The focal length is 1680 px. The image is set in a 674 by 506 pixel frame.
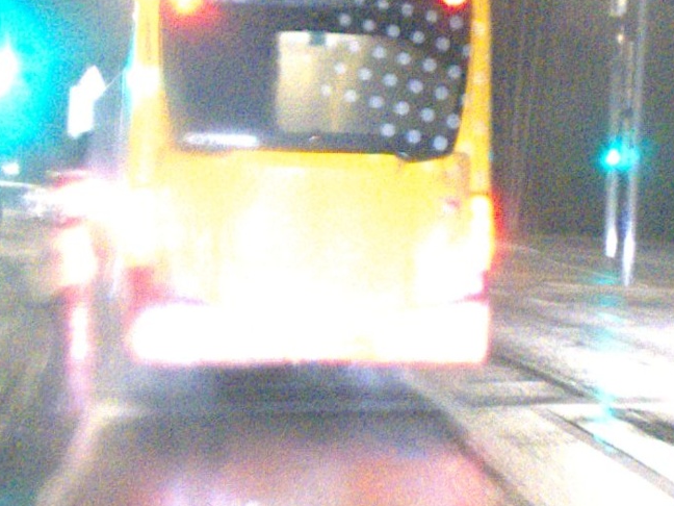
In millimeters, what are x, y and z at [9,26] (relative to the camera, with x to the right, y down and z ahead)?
(-3146, -2071, 16135)

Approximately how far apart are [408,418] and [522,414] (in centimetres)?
89

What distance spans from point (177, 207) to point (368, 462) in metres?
2.00

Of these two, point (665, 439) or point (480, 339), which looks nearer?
point (665, 439)

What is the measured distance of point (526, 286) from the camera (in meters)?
11.2

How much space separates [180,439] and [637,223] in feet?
63.9

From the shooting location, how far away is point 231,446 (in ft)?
35.1

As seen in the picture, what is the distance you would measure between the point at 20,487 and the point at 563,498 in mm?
2892

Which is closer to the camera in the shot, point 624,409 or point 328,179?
point 328,179

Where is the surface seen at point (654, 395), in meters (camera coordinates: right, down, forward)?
(2.42, 1.03, 12.81)

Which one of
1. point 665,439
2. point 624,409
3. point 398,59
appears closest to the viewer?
point 665,439

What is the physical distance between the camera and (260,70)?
1097 centimetres

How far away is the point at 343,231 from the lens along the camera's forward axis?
11.0 meters

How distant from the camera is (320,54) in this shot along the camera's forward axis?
10958 millimetres

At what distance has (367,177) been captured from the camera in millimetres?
11047

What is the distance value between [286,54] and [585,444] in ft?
10.0

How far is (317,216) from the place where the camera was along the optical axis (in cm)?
1103

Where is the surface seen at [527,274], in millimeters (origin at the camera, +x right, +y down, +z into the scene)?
(1278, 136, 11229)

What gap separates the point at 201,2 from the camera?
1092 centimetres

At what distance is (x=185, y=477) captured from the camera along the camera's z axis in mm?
10983

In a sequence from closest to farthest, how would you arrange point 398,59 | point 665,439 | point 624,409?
point 665,439
point 398,59
point 624,409

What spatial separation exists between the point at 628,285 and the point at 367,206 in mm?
17724

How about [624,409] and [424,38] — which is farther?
[624,409]
